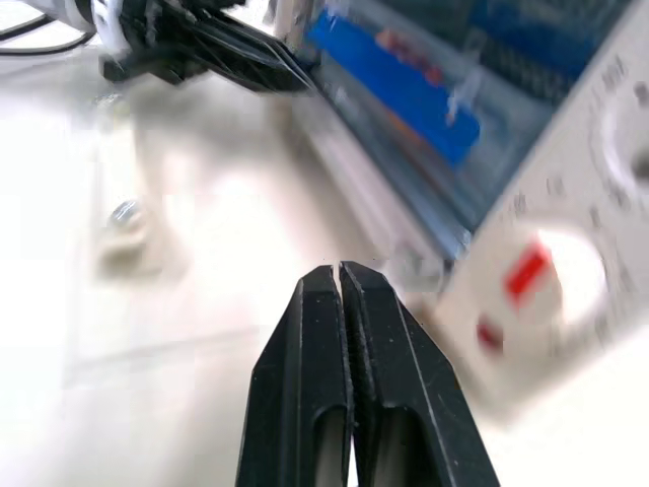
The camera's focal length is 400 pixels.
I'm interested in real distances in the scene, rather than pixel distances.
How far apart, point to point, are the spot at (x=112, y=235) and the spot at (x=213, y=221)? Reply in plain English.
The segment joining the spot at (x=112, y=235) and the spot at (x=213, y=221) has a length of 0.053 meters.
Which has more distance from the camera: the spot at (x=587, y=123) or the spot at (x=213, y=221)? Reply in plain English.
Of the spot at (x=213, y=221) and the spot at (x=587, y=123), the more distant from the viewpoint is the spot at (x=213, y=221).
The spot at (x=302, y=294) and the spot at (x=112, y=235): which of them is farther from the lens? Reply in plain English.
For the spot at (x=302, y=294) versus the spot at (x=112, y=235), the deeper object is the spot at (x=112, y=235).
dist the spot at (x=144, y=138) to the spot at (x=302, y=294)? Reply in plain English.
distance from the spot at (x=144, y=138) to the spot at (x=302, y=294) is roughly 0.239 meters
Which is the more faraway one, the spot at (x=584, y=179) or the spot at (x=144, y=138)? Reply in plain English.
Between the spot at (x=584, y=179) and the spot at (x=144, y=138), the object deeper in the scene is the spot at (x=144, y=138).
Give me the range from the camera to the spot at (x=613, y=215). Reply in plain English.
Looking through the camera, the spot at (x=613, y=215) is about 0.114 meters away.
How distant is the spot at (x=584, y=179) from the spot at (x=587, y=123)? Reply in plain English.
The segment joining the spot at (x=587, y=123) and the spot at (x=584, y=179) has a length of 0.017 meters.
